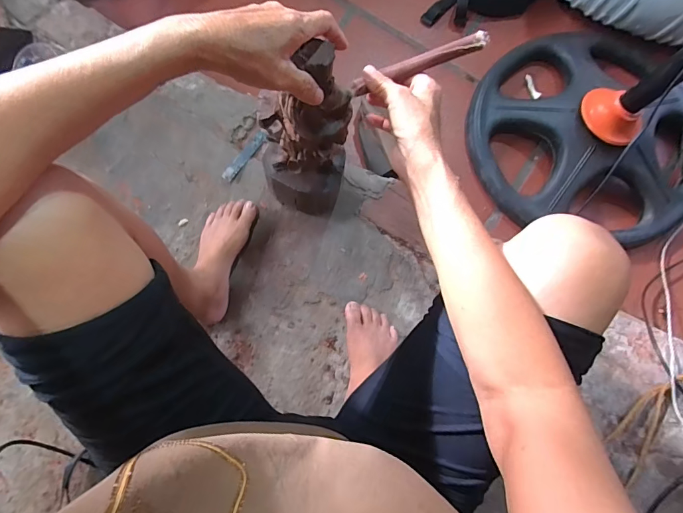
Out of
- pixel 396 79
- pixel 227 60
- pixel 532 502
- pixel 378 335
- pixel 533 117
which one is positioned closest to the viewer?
pixel 532 502

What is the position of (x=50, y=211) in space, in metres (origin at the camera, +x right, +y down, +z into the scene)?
(-0.191, -0.029, 0.241)

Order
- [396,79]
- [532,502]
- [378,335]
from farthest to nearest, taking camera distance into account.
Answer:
[378,335]
[396,79]
[532,502]

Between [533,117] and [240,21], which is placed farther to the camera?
[533,117]

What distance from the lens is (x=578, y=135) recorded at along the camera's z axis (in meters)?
0.741

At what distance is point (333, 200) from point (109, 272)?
0.458 m

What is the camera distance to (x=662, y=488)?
0.631 m

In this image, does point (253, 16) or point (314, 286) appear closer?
point (253, 16)

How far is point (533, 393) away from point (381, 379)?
183mm

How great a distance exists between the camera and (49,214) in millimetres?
240

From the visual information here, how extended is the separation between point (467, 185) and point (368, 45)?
1.217 feet

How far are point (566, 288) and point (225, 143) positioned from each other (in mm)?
583

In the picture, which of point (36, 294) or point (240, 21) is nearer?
point (36, 294)

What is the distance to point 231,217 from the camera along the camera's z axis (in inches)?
26.26

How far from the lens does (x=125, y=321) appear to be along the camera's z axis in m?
0.288

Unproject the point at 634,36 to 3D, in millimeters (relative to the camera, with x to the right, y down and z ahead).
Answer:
(593, -446, 830)

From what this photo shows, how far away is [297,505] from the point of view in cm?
25.6

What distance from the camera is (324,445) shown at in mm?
302

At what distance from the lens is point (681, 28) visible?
29.77 inches

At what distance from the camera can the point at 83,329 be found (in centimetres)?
26.7

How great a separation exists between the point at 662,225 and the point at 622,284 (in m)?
0.556

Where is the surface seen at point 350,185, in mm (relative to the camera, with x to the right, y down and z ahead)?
(14, -128, 698)

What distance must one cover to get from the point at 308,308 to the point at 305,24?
0.453 m
